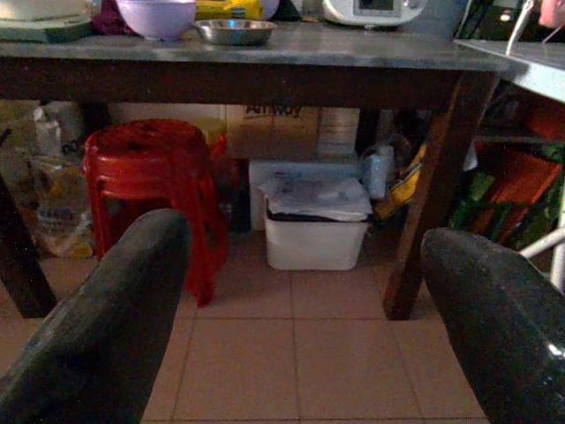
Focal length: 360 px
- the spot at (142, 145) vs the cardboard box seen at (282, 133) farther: cardboard box seen at (282, 133)
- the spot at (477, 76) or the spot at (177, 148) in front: spot at (477, 76)
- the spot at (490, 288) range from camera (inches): 2.8
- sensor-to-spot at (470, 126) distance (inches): 27.7
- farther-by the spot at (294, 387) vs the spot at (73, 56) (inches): 10.9
